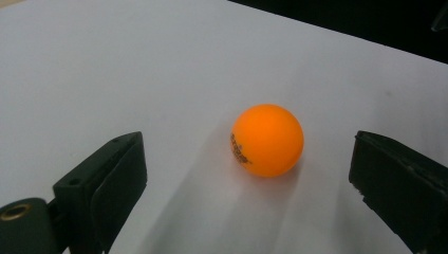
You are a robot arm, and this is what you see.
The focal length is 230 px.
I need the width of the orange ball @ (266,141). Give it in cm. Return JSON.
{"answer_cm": 3.8}
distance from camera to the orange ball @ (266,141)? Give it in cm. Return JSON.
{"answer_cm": 11.2}
